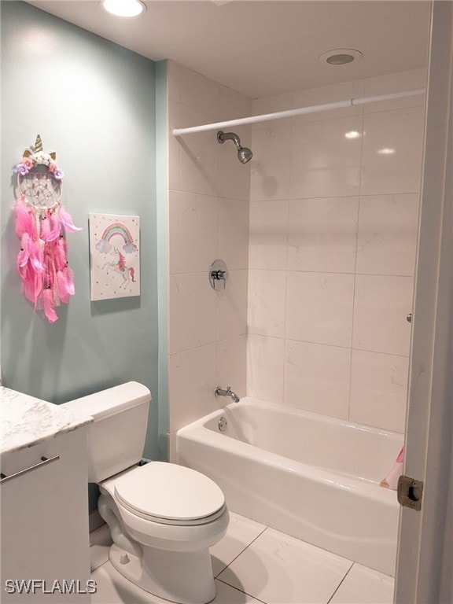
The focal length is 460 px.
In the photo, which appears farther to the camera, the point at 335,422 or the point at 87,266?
the point at 335,422

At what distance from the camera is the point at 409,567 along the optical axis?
0.85m

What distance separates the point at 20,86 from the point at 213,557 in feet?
7.07

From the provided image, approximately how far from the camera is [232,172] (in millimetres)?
2781

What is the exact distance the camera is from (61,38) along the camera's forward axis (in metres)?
1.88

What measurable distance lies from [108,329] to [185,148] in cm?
102

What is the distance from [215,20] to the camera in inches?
72.6

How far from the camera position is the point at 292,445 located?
283 centimetres

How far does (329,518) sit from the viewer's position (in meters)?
2.11

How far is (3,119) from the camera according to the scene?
1.70 metres

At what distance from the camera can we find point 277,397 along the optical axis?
2.98 metres

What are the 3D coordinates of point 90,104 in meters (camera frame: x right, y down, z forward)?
(-0.60, -0.86, 2.02)

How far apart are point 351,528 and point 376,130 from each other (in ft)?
6.54

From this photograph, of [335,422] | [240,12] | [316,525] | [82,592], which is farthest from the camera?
[335,422]

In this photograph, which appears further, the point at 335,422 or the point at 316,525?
the point at 335,422

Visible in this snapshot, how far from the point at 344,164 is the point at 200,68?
93cm

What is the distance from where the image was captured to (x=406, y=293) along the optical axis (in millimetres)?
2457

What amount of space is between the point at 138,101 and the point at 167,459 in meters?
1.87

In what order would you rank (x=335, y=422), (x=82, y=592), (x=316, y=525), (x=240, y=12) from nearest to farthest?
1. (x=82, y=592)
2. (x=240, y=12)
3. (x=316, y=525)
4. (x=335, y=422)

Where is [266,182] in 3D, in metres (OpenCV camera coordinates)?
(0.25, -0.76, 2.90)

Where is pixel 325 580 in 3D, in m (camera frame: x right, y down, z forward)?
(0.42, 1.19, 1.98)

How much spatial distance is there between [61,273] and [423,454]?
1.54 metres

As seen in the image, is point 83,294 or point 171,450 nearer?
point 83,294
